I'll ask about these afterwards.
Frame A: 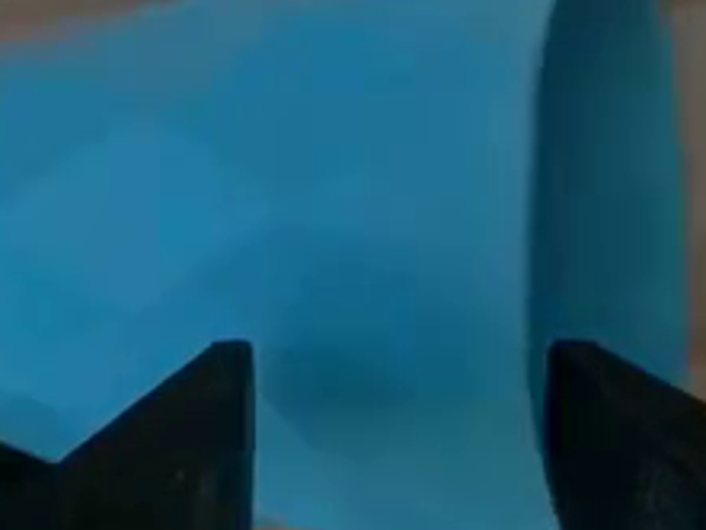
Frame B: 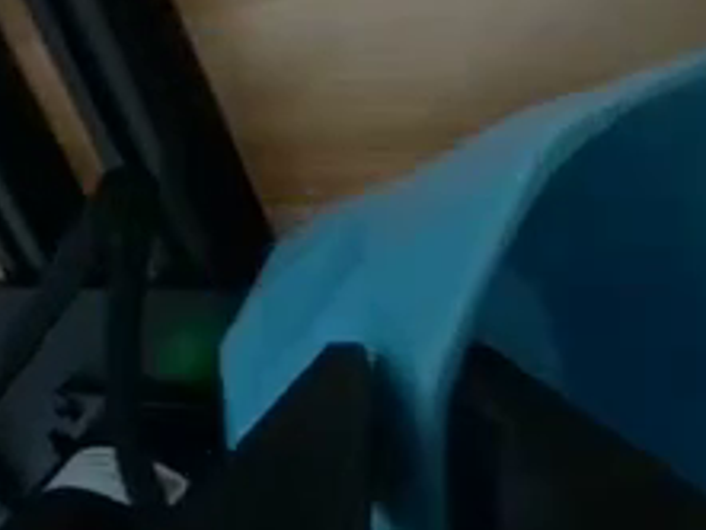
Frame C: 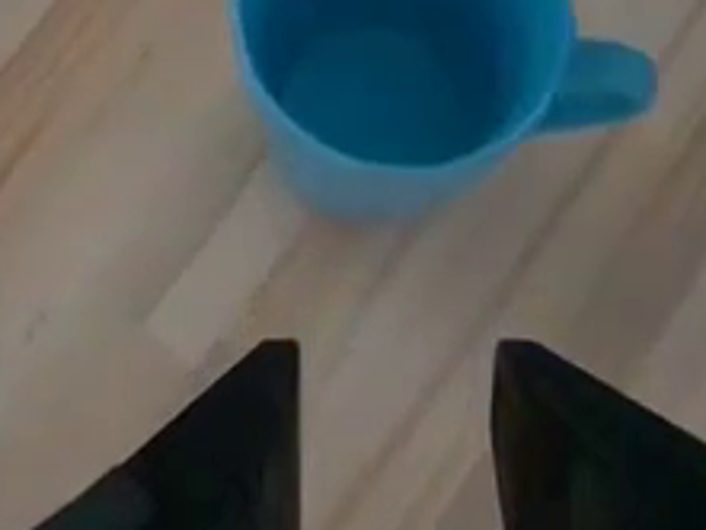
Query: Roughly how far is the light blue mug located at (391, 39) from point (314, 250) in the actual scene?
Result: around 7.5 cm
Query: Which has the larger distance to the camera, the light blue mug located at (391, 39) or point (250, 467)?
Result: the light blue mug located at (391, 39)
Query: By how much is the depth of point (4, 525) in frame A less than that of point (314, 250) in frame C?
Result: 28.1 cm
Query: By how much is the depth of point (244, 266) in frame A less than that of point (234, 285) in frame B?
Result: 10.8 cm
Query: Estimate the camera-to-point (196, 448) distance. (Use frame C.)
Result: around 7.9 cm
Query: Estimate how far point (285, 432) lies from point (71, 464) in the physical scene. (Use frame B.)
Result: around 20.5 cm
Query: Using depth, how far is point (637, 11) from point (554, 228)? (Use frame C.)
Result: around 8.7 cm
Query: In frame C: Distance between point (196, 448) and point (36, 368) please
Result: around 27.2 cm
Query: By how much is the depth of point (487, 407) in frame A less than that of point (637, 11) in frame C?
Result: 26.4 cm
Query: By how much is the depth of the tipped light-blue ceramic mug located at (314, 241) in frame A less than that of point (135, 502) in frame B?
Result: 12.8 cm
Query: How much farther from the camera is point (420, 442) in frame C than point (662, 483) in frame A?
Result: 26.0 cm
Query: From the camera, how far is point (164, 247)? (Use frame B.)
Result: around 23.0 cm
